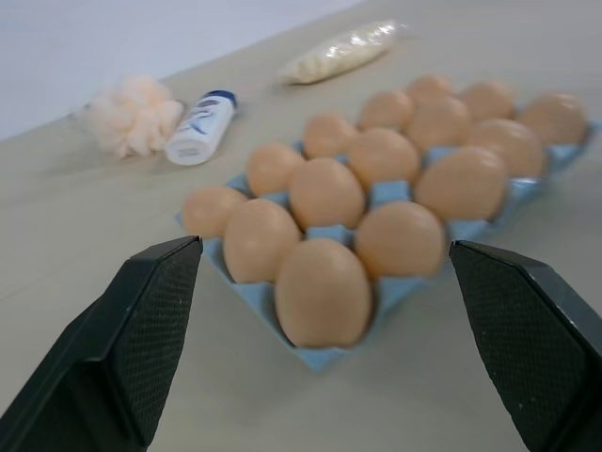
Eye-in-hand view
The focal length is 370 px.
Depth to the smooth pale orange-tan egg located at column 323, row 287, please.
145 mm

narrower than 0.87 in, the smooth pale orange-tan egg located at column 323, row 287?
no

